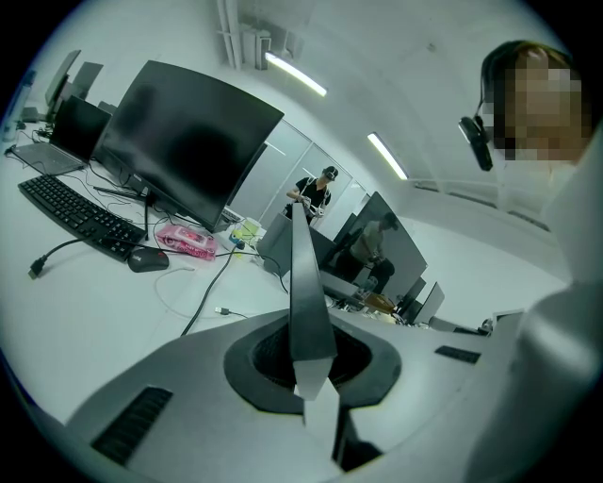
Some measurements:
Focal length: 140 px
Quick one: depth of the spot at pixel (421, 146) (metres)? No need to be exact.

2.12

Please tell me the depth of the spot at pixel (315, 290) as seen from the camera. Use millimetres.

94

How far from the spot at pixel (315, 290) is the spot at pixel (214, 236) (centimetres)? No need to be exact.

55

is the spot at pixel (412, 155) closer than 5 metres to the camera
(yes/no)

yes

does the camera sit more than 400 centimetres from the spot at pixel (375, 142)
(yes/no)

no

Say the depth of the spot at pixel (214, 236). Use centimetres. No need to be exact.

51

